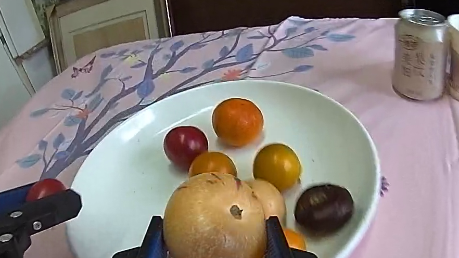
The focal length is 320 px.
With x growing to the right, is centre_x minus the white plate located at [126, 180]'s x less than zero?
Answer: No
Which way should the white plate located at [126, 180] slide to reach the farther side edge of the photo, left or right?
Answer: Right
